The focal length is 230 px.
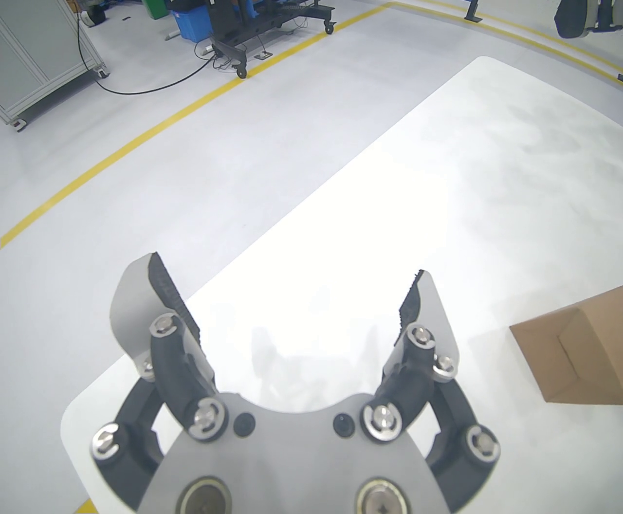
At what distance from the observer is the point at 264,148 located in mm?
1308

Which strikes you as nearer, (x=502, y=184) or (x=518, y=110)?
(x=502, y=184)

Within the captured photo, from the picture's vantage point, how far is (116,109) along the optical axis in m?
1.674

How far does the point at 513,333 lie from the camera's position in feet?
0.786

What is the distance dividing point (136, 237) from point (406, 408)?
1323mm

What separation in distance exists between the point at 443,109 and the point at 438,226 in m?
0.264

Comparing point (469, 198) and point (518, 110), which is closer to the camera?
point (469, 198)

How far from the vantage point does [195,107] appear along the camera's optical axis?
1.569m

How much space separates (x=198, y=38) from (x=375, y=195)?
2845 mm

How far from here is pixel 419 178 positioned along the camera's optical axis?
338 mm

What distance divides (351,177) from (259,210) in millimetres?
817

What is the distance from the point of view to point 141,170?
1.319 metres

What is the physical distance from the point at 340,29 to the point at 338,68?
745mm

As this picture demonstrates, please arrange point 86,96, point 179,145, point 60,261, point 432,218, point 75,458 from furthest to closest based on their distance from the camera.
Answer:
point 86,96 → point 179,145 → point 60,261 → point 432,218 → point 75,458

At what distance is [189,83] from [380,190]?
2.126 m

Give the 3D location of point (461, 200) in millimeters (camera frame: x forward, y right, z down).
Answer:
(319, 230, -85)

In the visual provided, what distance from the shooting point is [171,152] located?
4.479 feet

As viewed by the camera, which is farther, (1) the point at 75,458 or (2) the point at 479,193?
(2) the point at 479,193

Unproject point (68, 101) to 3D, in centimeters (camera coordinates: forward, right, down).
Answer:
(184.2, -201.6, -139.9)

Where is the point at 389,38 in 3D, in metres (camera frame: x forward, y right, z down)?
(1.837, 0.774, -1.872)

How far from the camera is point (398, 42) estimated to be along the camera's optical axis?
1797 millimetres

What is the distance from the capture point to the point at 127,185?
126.9 centimetres

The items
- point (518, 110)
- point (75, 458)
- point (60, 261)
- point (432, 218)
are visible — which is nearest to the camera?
point (75, 458)
